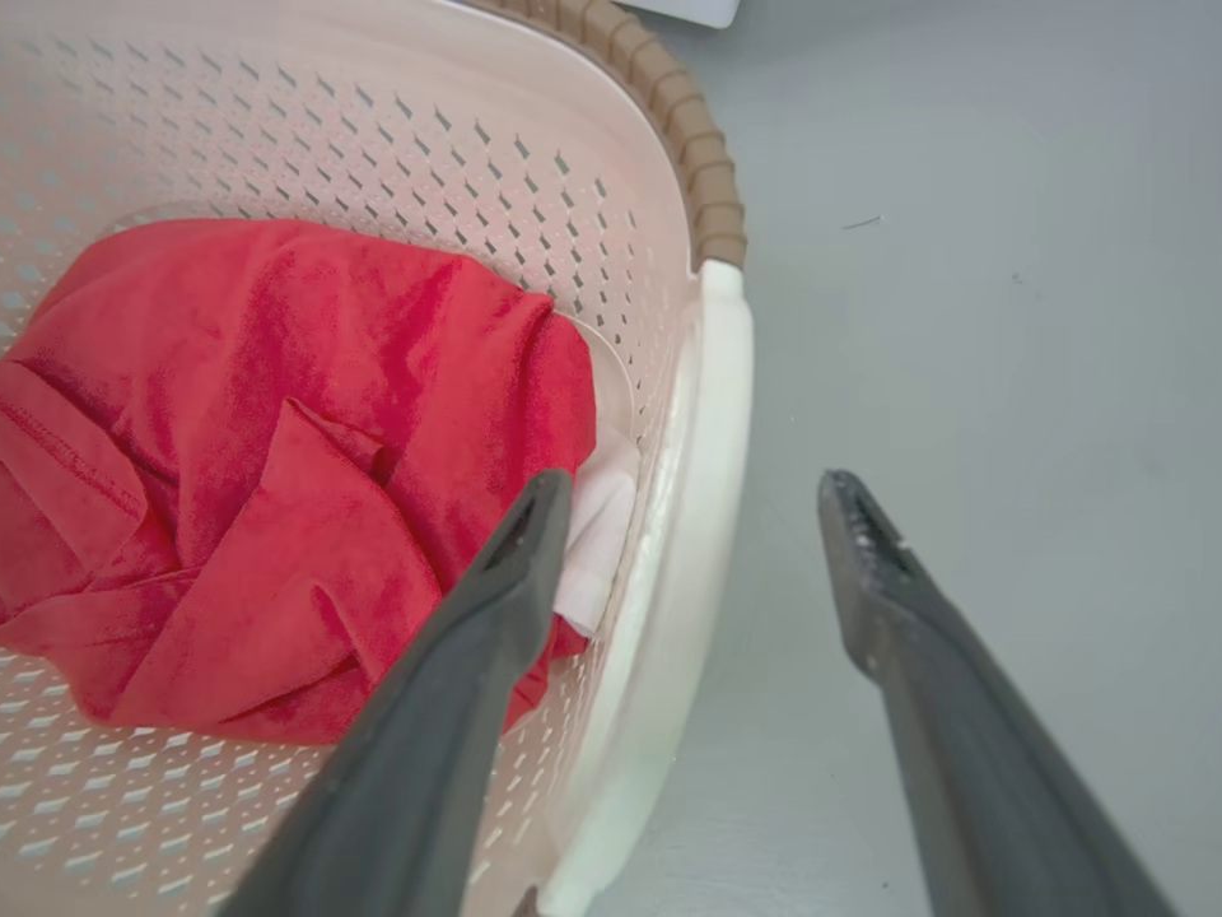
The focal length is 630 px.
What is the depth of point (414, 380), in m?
0.231
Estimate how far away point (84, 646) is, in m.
0.188
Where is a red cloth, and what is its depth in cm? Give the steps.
Pixel: (255, 383)
Edges: (51, 659), (413, 249)
Size in the image = √((413 - 51)² + (659 - 249)²) = 547 px
Real size ≈ 17.7 cm
Distance = focal length × real size / size in the image = 630 × 17.7 / 547 = 20.4 cm
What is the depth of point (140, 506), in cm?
20.0
